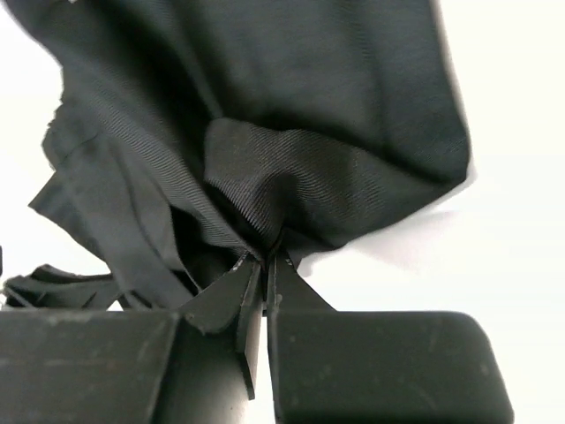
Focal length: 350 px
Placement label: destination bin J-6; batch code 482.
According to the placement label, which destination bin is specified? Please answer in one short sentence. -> The specified destination bin is J-6.
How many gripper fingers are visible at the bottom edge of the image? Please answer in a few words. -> Two gripper fingers.
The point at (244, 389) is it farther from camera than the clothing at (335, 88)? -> nope
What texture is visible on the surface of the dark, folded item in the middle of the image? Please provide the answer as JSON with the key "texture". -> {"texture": "fine diagonal ribbing"}
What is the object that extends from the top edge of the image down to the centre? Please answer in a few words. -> A piece of dark fabric.
